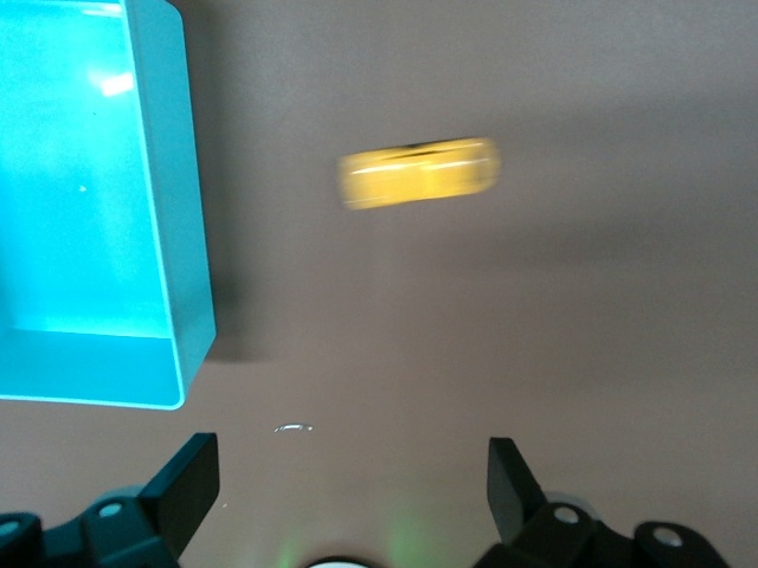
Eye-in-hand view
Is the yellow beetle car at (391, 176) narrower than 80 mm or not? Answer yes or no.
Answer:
yes
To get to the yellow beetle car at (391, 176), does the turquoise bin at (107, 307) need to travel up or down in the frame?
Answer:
up
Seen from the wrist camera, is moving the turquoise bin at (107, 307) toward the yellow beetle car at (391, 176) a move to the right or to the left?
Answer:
right
